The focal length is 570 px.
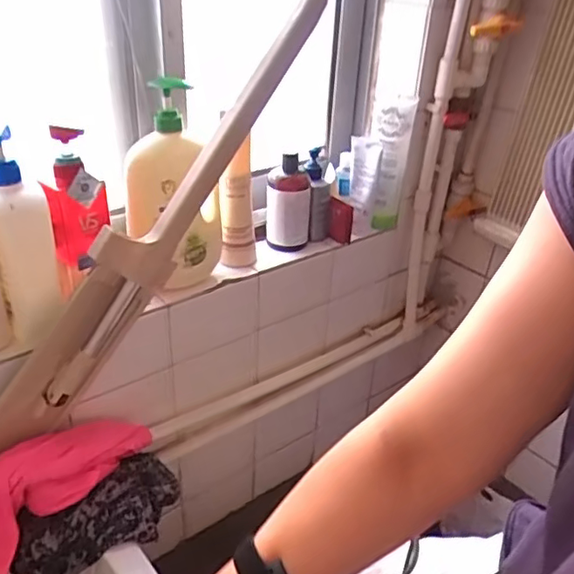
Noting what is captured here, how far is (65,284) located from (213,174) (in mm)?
231

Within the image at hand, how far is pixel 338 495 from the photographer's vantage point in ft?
1.35

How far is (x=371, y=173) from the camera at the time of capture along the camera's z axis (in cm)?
89.1

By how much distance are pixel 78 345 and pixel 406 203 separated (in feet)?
1.87

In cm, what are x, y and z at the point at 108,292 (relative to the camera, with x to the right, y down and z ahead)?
(-20.3, 0.6, 65.2)

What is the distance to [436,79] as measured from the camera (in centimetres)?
86.0

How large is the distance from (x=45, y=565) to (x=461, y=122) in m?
0.82

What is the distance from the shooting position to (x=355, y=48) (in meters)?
0.92

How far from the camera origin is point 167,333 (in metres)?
0.78

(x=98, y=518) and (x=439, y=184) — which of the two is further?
(x=439, y=184)

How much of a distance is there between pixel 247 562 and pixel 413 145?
0.68 m

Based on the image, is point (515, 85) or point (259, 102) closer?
point (259, 102)

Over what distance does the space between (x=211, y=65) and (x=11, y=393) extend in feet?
1.60

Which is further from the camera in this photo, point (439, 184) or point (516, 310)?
point (439, 184)

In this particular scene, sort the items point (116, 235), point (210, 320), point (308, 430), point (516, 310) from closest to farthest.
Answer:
1. point (516, 310)
2. point (116, 235)
3. point (210, 320)
4. point (308, 430)

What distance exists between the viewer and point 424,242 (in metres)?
1.03

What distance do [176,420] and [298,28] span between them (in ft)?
1.83

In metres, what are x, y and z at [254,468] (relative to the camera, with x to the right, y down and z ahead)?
(-0.061, 0.338, 1.067)

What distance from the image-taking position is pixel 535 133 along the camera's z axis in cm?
86.8

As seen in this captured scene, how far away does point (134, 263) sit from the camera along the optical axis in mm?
645

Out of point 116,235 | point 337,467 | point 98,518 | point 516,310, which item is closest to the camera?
point 516,310

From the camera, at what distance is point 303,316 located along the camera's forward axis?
0.94 meters

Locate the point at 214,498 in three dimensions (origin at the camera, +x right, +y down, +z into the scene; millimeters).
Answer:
(-130, 379, 1028)
